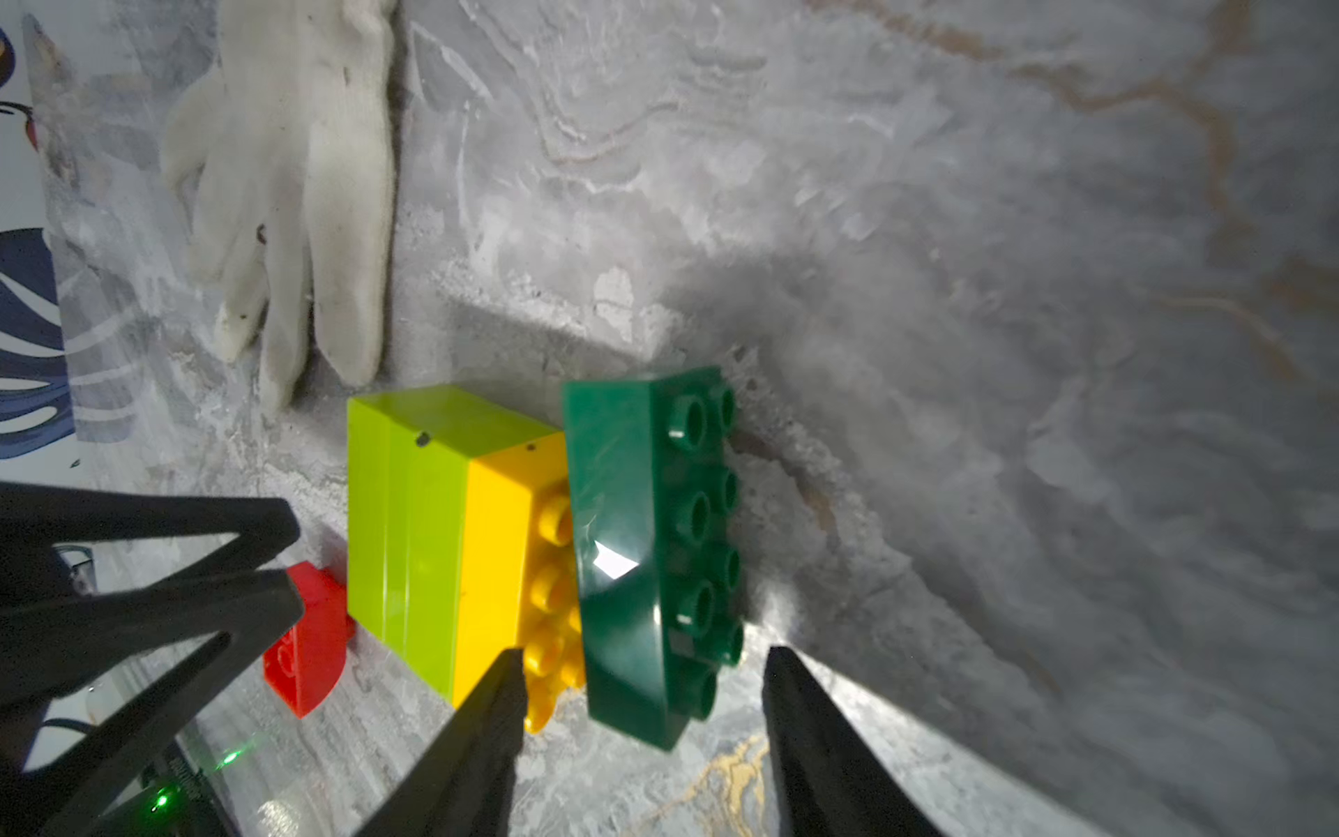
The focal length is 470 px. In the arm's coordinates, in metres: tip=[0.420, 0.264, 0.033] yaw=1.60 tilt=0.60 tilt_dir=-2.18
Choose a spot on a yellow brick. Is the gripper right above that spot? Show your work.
Yellow brick: pixel (518, 562)
Where the gripper would land: (652, 676)
Error right in the image ≈ -0.028 m
Error up in the image ≈ 0.020 m
Image right, in the arm's axes = (cos(yaw), sin(yaw)) = (cos(1.60), sin(1.60)) = (-0.029, 1.000)
Image up, in the arm's axes = (-sin(yaw), cos(yaw)) = (-1.000, -0.029)
Move = error right * image right + error up * image up = -0.028 * (-0.029, 1.000) + 0.020 * (-1.000, -0.029) = (-0.019, -0.029) m
Target = tip + move = (0.420, 0.264) + (-0.019, -0.029) = (0.401, 0.235) m
Distance to move = sqrt((-0.019)^2 + (-0.029)^2) = 0.035 m
Lined up (within 0.02 m)? 0.035 >= 0.02, so no
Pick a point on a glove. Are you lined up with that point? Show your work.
Glove: pixel (281, 120)
Where the gripper would land: (652, 676)
Error right in the image ≈ -0.157 m
Error up in the image ≈ 0.135 m
Image right, in the arm's axes = (cos(yaw), sin(yaw)) = (cos(1.60), sin(1.60)) = (-0.029, 1.000)
Image up, in the arm's axes = (-sin(yaw), cos(yaw)) = (-1.000, -0.029)
Move = error right * image right + error up * image up = -0.157 * (-0.029, 1.000) + 0.135 * (-1.000, -0.029) = (-0.130, -0.161) m
Target = tip + move = (0.420, 0.264) + (-0.130, -0.161) = (0.290, 0.103) m
Distance to move = sqrt((-0.130)^2 + (-0.161)^2) = 0.207 m
Lined up (within 0.02 m)? 0.207 >= 0.02, so no
